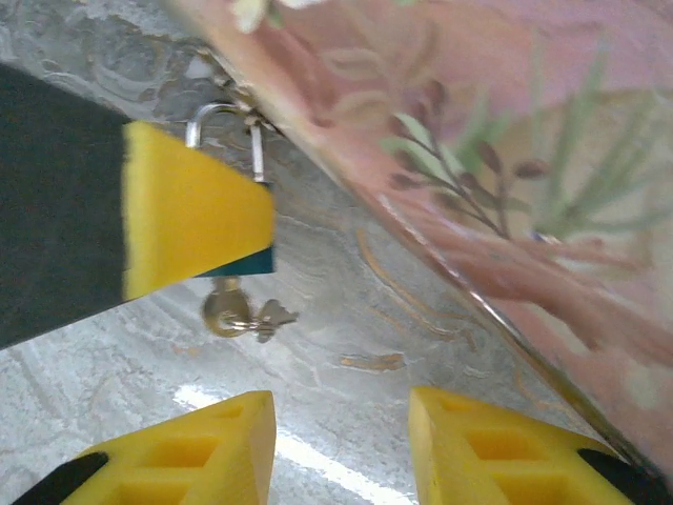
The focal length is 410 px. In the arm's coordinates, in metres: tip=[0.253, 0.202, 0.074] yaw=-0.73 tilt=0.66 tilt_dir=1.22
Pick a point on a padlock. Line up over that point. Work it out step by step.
Padlock: at (247, 264)
Spot straight below the gripper: (386, 373)
Offset right in the picture ≈ -0.024 m
Offset up in the picture ≈ 0.035 m
Picture right, in the arm's axes = (cos(yaw), sin(yaw)) = (cos(-0.73), sin(-0.73)) = (0.745, -0.667)
Picture up, in the arm's axes = (-sin(yaw), cos(yaw)) = (0.667, 0.745)
Move = offset right × picture right + offset up × picture up = -0.024 × (0.745, -0.667) + 0.035 × (0.667, 0.745) = (0.005, 0.042) m
Goal = tip + move = (0.253, 0.202) + (0.005, 0.042) = (0.258, 0.244) m
Distance to move = √(0.005² + 0.042²) = 0.042 m
Already lined up (within 0.02 m)? 0.042 ≥ 0.02, so no
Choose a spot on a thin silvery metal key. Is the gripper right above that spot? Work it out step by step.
Thin silvery metal key: at (229, 314)
Spot straight below the gripper: (386, 373)
Offset right in the picture ≈ -0.029 m
Offset up in the picture ≈ 0.022 m
Picture right, in the arm's axes = (cos(yaw), sin(yaw)) = (cos(-0.73), sin(-0.73)) = (0.745, -0.667)
Picture up, in the arm's axes = (-sin(yaw), cos(yaw)) = (0.667, 0.745)
Move = offset right × picture right + offset up × picture up = -0.029 × (0.745, -0.667) + 0.022 × (0.667, 0.745) = (-0.007, 0.036) m
Goal = tip + move = (0.253, 0.202) + (-0.007, 0.036) = (0.246, 0.238) m
Distance to move = √((-0.007)² + 0.036²) = 0.037 m
Lined up (within 0.02 m)? 0.037 ≥ 0.02, so no
